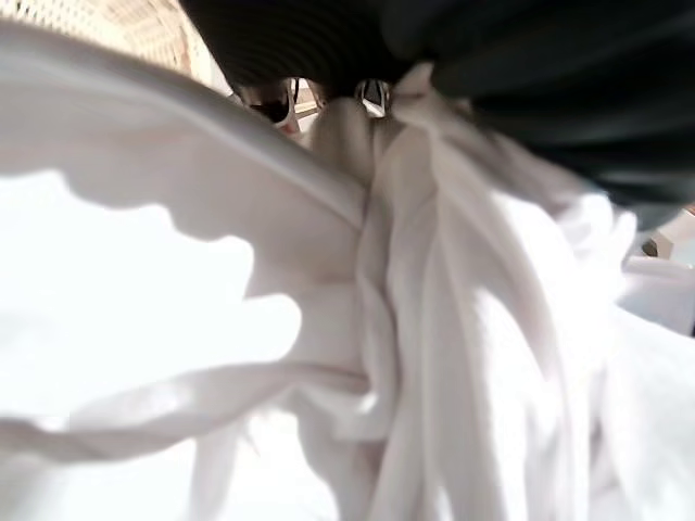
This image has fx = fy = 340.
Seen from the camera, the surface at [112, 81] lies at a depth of 3.4 inches.
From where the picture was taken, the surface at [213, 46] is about 2.9 inches away.
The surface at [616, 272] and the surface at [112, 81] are 4.9 inches apart.
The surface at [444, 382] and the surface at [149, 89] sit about 3.9 inches from each other.
